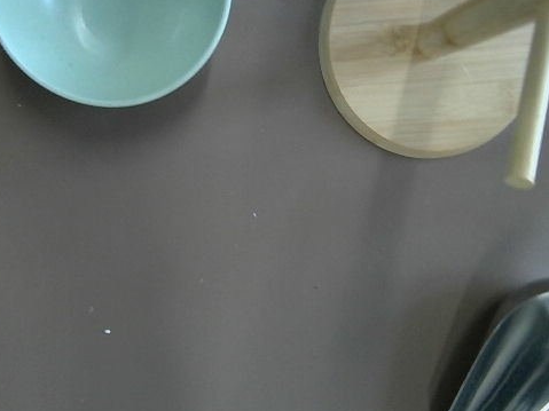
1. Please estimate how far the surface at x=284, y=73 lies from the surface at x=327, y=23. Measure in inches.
1.6
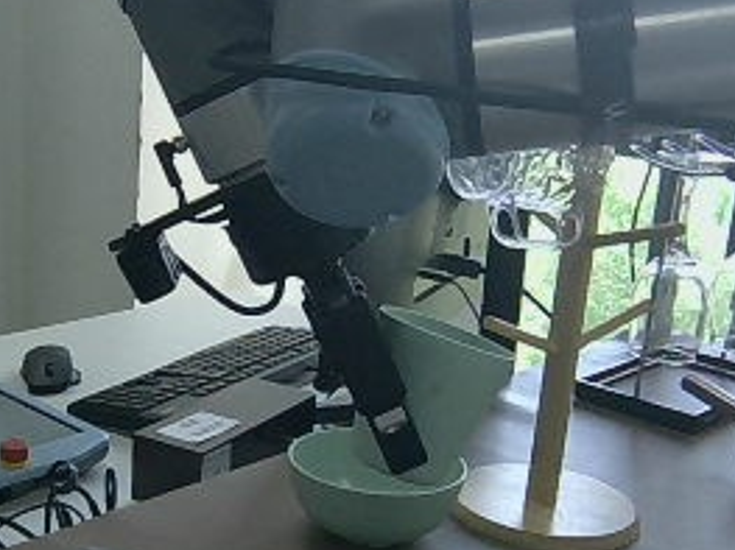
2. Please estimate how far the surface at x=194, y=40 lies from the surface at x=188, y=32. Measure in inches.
0.2
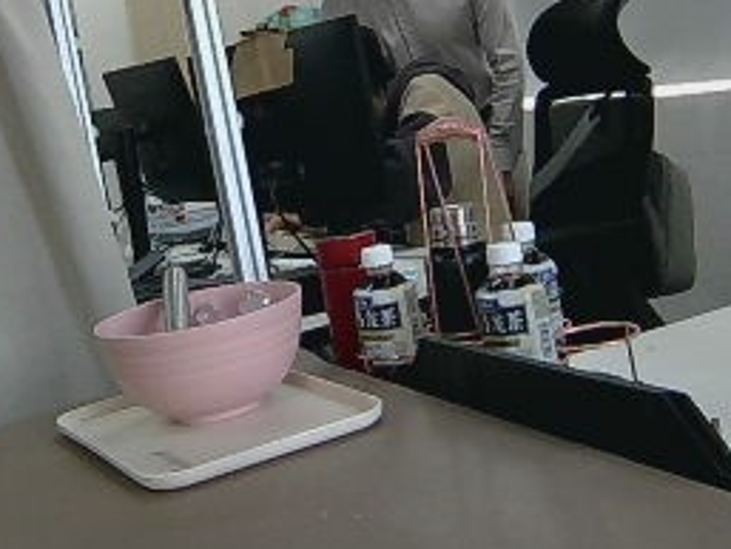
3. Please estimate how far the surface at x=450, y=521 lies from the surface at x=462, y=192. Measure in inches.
20.5
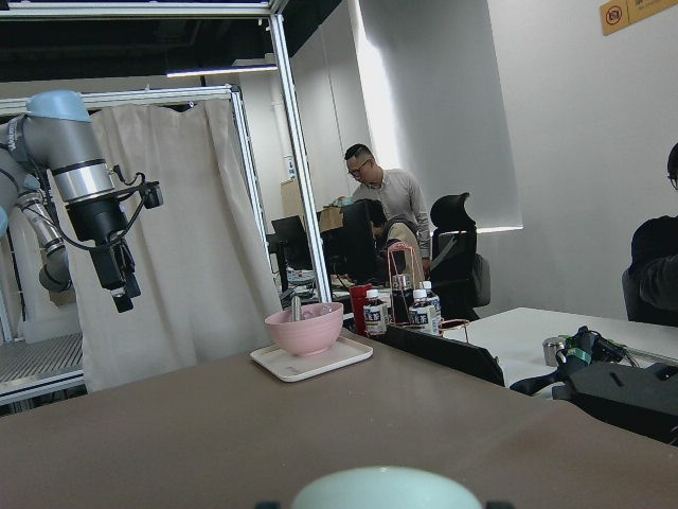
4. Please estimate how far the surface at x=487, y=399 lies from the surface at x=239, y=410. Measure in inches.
17.3
